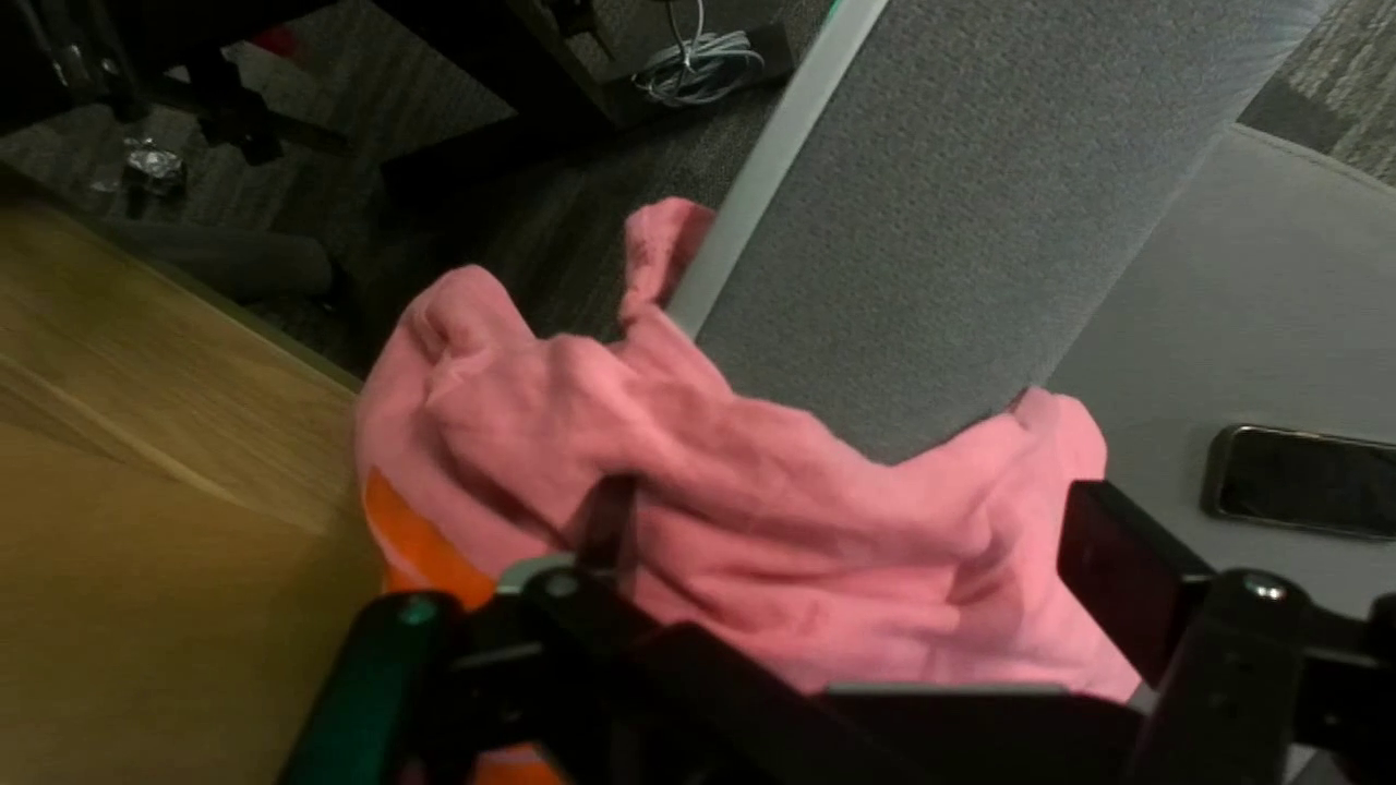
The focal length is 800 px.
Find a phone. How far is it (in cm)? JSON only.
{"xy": [1291, 478], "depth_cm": 63.0}
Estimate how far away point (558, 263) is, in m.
1.230
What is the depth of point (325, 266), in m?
1.186
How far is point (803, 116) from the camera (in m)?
0.155
